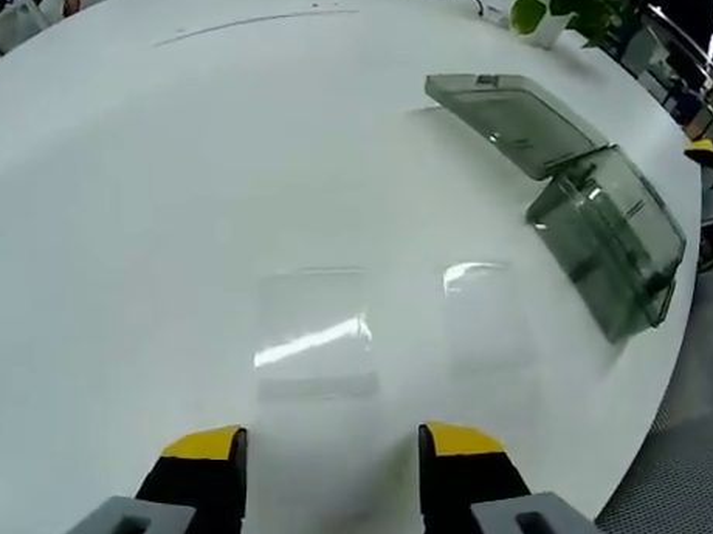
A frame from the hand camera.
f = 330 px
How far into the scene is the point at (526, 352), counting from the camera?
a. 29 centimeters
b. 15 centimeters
b
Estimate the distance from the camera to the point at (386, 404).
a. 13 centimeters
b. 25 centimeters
a
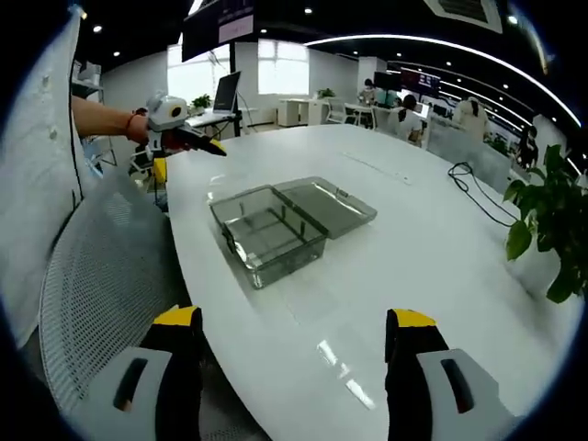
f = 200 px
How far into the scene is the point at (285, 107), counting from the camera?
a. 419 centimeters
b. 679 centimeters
a
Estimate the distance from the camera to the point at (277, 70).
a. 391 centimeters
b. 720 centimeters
a
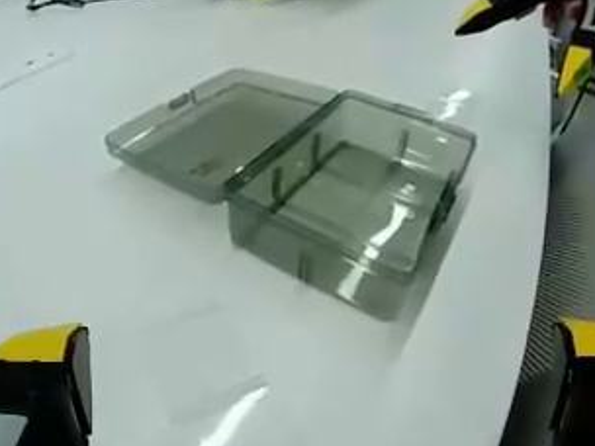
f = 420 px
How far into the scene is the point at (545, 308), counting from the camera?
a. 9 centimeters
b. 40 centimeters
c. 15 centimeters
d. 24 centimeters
d
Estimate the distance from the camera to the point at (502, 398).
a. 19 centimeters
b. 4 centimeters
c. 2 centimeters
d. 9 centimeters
a
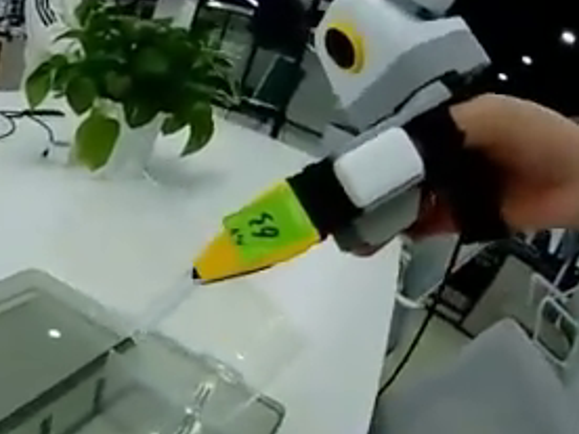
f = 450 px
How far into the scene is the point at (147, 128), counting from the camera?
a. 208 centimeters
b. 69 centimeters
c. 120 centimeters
b
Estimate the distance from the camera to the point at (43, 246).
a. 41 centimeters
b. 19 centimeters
a
